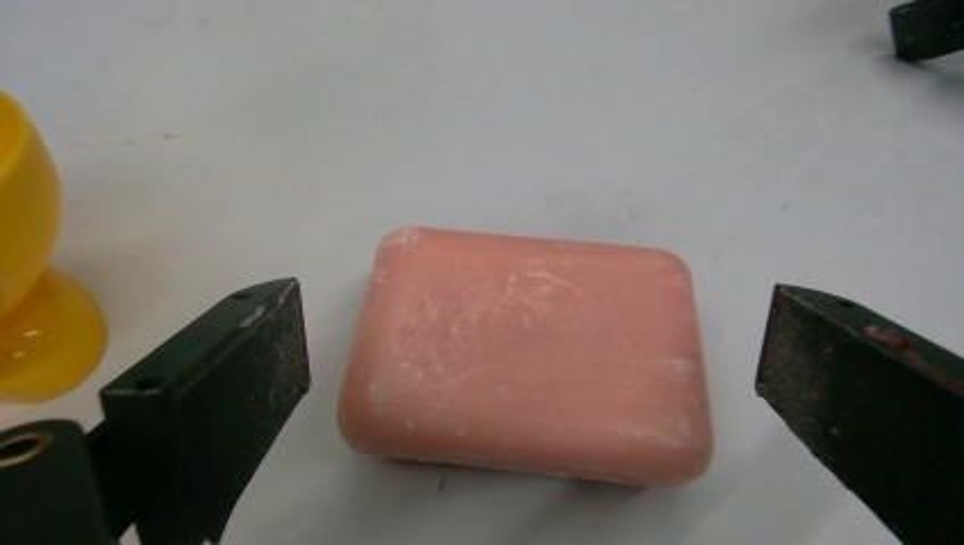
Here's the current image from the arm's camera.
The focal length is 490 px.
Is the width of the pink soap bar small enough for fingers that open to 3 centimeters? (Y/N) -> N.
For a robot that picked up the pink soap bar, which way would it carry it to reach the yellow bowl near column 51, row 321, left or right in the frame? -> Left.
